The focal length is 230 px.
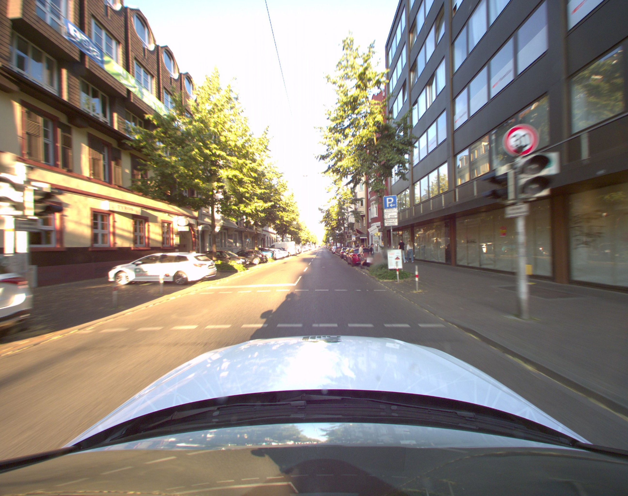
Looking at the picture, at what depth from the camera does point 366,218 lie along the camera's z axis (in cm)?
3889

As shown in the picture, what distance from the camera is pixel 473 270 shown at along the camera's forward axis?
11158 mm

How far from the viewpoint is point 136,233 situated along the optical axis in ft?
51.8

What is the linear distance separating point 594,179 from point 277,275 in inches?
470

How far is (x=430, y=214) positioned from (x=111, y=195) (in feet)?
60.9

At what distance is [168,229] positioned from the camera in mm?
19147

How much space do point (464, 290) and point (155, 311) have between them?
8.97 meters

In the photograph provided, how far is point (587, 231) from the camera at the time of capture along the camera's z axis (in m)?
6.70

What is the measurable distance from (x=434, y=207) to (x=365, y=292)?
10.5m

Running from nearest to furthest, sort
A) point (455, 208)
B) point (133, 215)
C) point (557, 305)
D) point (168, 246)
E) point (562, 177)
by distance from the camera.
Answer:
point (557, 305)
point (562, 177)
point (455, 208)
point (133, 215)
point (168, 246)

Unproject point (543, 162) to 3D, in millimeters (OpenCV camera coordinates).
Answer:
(4514, -1675, 4723)

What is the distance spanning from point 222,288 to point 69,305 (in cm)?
425

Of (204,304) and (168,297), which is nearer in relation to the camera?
(204,304)

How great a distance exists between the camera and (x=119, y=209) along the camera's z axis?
1416 centimetres

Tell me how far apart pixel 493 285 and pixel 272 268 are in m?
14.4

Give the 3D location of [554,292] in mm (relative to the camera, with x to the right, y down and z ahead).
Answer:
(6327, 1220, 6301)

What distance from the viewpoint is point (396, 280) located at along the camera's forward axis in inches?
402

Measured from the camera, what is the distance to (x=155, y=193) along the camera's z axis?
1363cm

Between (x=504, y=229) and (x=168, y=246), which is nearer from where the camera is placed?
(x=504, y=229)

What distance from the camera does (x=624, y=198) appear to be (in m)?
5.88

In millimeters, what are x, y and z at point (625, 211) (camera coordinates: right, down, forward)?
(7664, -863, 5871)

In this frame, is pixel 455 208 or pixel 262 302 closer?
pixel 262 302

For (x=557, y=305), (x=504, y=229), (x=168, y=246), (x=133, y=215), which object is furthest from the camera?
(x=168, y=246)
